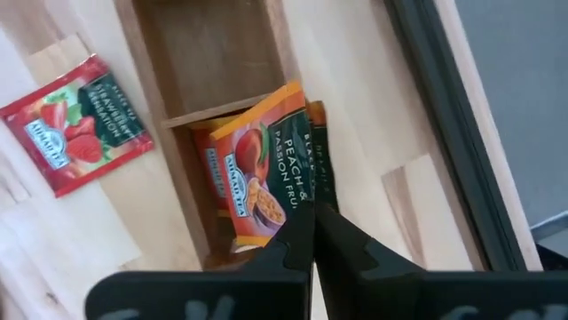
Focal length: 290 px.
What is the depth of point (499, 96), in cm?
106.3
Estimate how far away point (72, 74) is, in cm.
17.9
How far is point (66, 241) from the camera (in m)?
0.196
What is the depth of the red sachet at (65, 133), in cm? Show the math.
Physical size ≈ 7.3 cm
Edge pixels: (30, 155), (127, 98)
Size in pixels = √((127 - 30)² + (155 - 98)²) = 113 px
Distance = focal length · physical size / size in pixels = 290 · 7.3 / 113 = 18.7 cm
